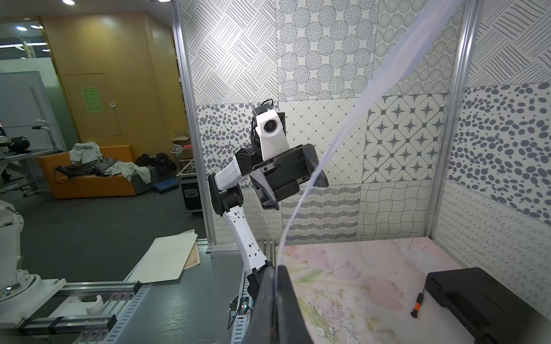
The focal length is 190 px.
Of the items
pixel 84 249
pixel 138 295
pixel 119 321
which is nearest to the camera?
pixel 119 321

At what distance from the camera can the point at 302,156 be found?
321 millimetres

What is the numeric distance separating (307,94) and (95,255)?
254.8cm

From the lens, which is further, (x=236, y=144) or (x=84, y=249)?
(x=84, y=249)

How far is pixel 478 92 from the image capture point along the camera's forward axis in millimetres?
664

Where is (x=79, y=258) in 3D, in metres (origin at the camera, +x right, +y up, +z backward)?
(-1.934, -0.847, -1.930)

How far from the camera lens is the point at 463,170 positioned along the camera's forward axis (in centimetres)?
73.2

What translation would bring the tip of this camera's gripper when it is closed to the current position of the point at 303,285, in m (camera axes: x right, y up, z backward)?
(0.108, -0.340, -0.592)

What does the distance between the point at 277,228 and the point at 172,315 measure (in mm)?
481

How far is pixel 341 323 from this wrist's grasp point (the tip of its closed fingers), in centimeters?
63.5

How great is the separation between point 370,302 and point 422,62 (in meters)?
0.804

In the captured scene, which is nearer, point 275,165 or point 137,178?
point 275,165

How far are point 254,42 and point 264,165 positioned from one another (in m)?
0.538

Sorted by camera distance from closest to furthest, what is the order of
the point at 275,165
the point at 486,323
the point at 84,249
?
the point at 275,165 < the point at 486,323 < the point at 84,249

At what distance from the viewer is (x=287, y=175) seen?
1.094 feet

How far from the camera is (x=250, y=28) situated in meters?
0.664

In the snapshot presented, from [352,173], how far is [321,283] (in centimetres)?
42.2

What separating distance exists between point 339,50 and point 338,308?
808 mm

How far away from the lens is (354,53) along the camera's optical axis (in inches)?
27.17

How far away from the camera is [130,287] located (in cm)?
68.5

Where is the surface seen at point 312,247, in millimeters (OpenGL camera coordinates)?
(178, -329, -858)

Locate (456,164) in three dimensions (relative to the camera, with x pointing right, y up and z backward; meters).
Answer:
(0.724, 0.014, -0.760)

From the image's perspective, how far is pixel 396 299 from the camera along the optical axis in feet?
2.037

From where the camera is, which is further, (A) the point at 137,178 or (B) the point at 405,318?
(A) the point at 137,178

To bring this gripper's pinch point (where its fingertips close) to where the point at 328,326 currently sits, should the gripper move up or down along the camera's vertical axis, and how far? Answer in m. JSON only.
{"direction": "down", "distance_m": 0.379}

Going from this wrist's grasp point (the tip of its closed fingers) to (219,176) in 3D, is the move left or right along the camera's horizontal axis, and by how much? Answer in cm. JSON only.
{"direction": "left", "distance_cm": 16.3}

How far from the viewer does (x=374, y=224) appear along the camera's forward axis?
902mm
